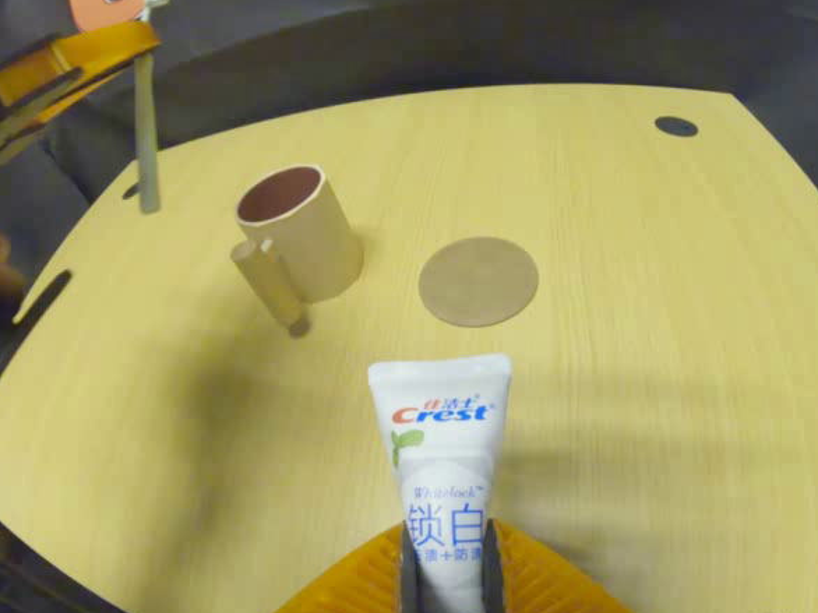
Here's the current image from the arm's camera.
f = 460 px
**If I'm looking through this camera, how far away is the round brown coaster? No need to be exact. Say it as you would aloud.**
Thirty-six centimetres.

**Can I get the width of the round brown coaster? No need to be exact. Say it as you would aloud.**
Nine centimetres.

